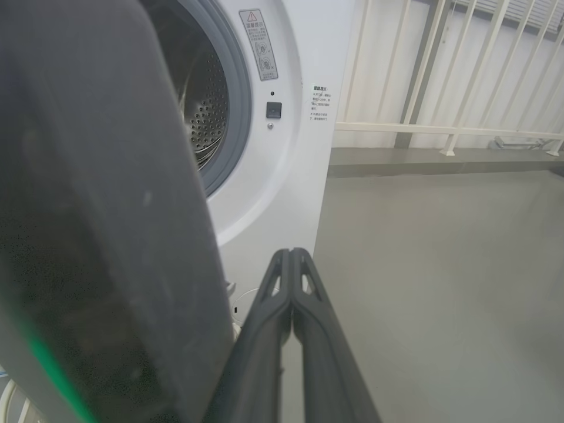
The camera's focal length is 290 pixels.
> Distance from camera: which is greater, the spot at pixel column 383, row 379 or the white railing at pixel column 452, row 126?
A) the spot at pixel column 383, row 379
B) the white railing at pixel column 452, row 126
B)
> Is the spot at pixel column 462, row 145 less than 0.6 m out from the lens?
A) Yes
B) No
B)
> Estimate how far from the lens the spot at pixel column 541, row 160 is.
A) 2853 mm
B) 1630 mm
B)
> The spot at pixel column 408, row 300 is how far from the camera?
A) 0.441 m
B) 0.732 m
B)
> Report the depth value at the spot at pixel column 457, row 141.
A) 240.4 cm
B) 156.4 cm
B)
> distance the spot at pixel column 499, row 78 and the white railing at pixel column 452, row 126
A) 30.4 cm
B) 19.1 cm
A)
